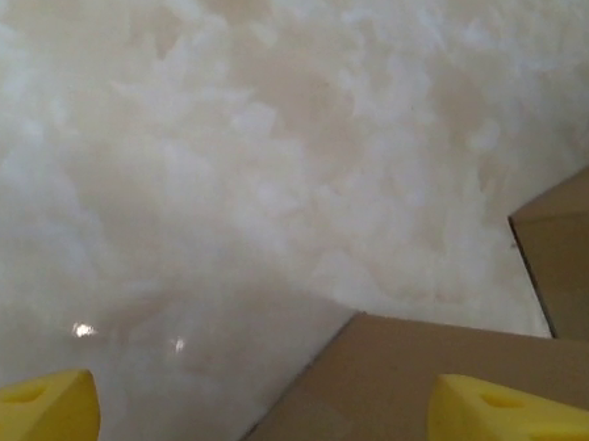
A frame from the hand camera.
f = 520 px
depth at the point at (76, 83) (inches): 7.5
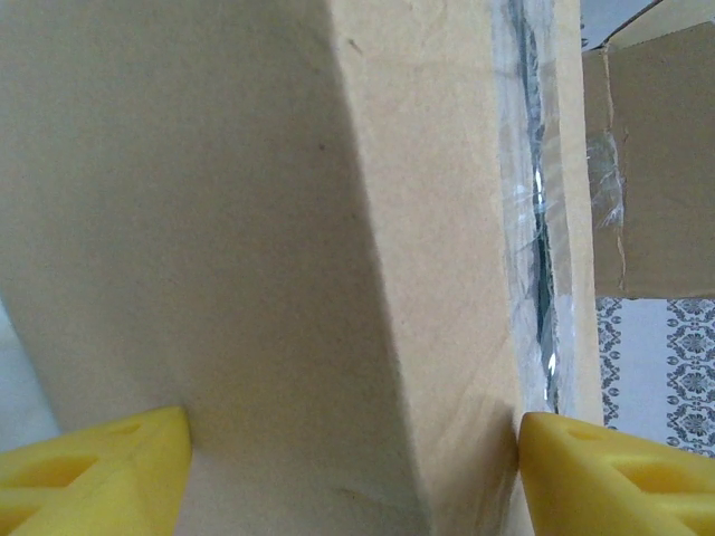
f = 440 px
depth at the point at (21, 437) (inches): 6.1
